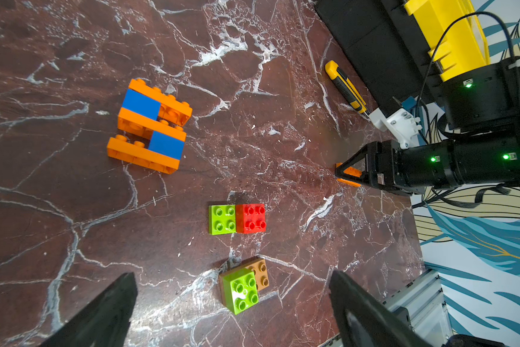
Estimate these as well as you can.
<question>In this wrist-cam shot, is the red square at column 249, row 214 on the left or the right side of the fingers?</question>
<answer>right</answer>
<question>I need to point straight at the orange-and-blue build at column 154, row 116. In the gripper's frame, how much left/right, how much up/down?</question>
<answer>left by 7.7 cm and up by 4.0 cm</answer>
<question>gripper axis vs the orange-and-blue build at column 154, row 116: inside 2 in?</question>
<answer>no</answer>
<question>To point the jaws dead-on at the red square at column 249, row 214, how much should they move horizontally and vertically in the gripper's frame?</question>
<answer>right by 2.1 cm and down by 6.3 cm</answer>
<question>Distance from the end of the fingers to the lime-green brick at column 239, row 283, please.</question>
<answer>around 13.5 cm</answer>
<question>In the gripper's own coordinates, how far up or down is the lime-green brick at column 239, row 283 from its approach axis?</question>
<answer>down by 11.2 cm</answer>
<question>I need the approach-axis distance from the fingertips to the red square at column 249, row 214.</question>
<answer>around 12.3 cm</answer>
